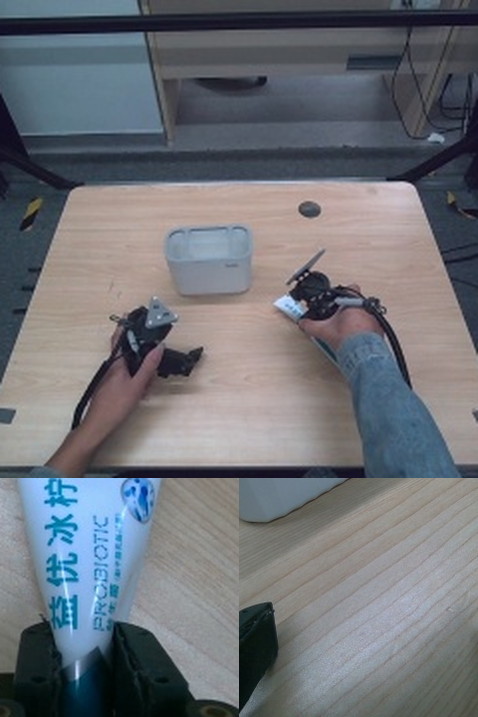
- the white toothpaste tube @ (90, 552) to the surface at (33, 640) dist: 2.4 centimetres
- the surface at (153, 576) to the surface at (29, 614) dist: 4.1 centimetres
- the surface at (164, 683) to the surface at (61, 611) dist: 2.8 centimetres
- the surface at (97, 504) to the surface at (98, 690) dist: 4.3 centimetres
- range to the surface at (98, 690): 8.8 centimetres
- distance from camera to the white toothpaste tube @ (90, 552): 8.6 centimetres
